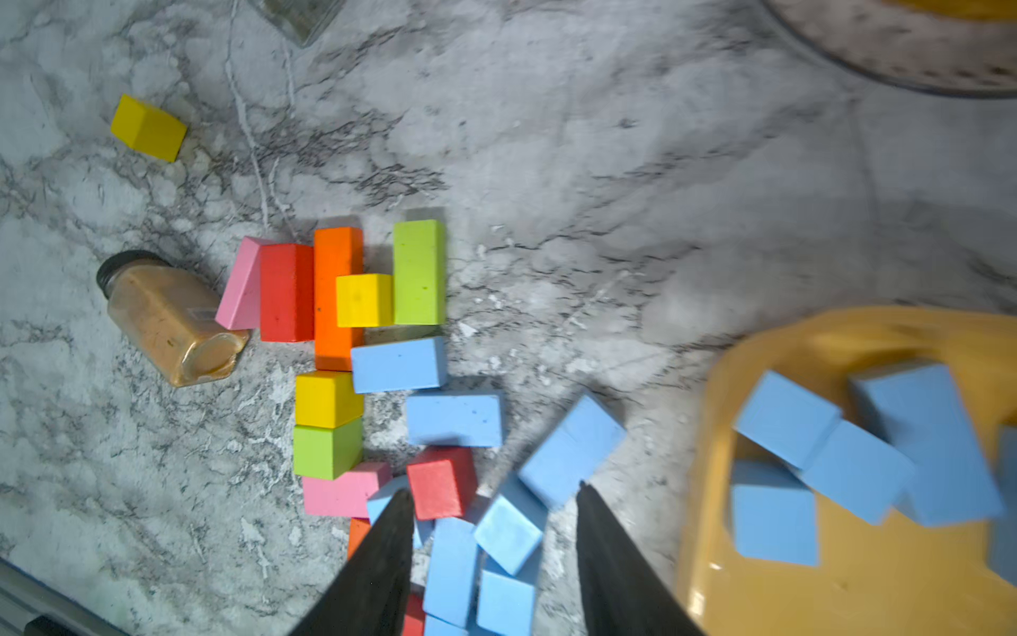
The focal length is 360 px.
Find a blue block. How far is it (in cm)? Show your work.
Position in the image: (588, 435)
Opposite edges: (534, 493), (607, 411)
Apparent size = sqrt((607 - 534)**2 + (493 - 411)**2) = 110 px
Actual size ~ 6.1 cm
Distance from the camera = focal length * actual size / apparent size = 360 * 6.1 / 110 = 20.0 cm
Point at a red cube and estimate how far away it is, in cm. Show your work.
Position in the image: (439, 471)
Opposite edges: (410, 485), (476, 478)
Apparent size = sqrt((476 - 410)**2 + (485 - 478)**2) = 66 px
Actual size ~ 3.9 cm
Distance from the camera = focal length * actual size / apparent size = 360 * 3.9 / 66 = 21.3 cm
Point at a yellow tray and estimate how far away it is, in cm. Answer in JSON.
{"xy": [902, 579], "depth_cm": 16.3}
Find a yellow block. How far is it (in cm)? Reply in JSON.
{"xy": [146, 126], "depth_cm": 27.5}
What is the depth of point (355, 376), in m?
0.233
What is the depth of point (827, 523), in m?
0.170
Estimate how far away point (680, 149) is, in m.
0.194
